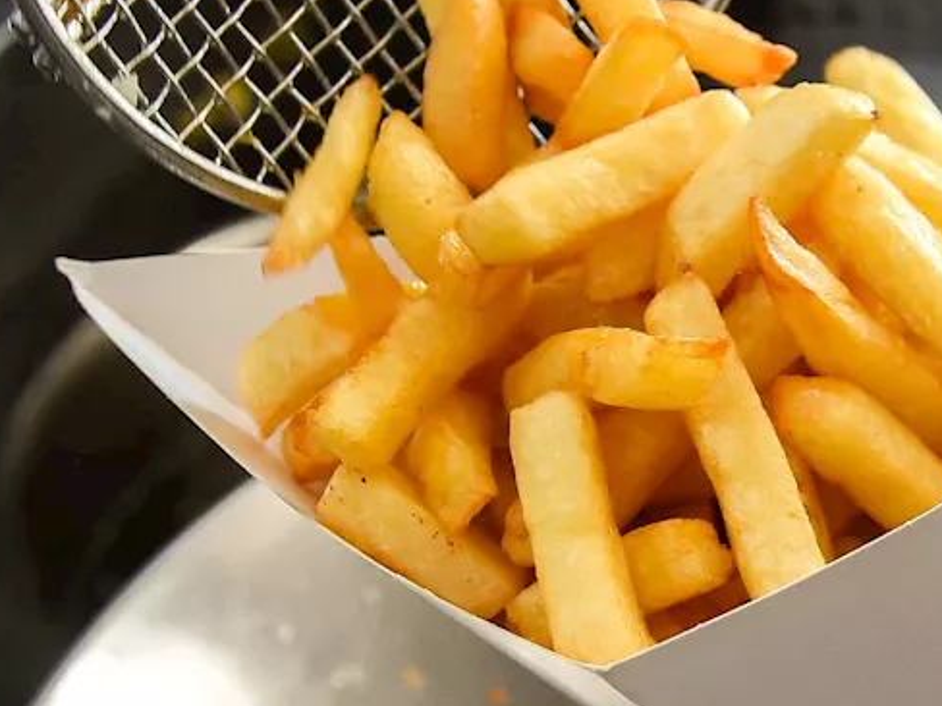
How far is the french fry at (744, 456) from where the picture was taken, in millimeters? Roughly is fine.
316 mm
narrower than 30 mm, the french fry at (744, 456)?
Yes
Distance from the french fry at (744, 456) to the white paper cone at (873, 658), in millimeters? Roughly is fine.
37 mm
